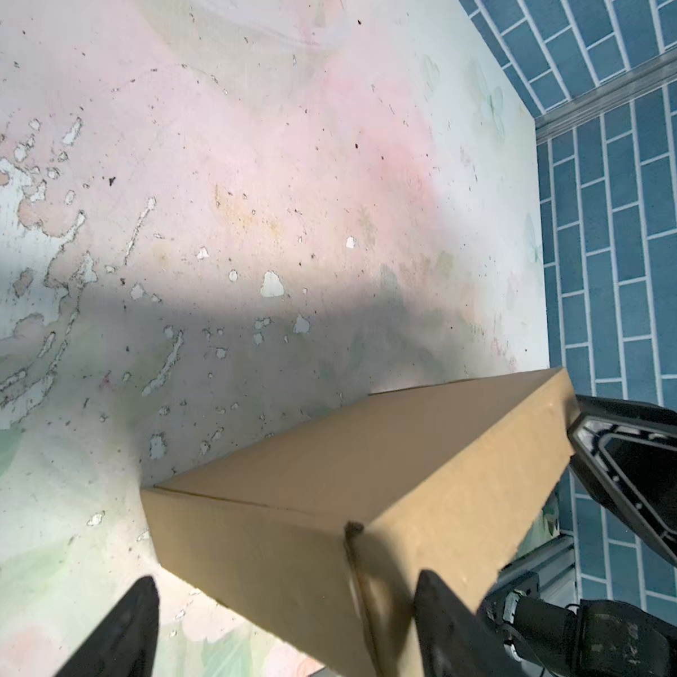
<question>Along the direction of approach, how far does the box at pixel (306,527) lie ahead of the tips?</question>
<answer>approx. 0.5 in</answer>
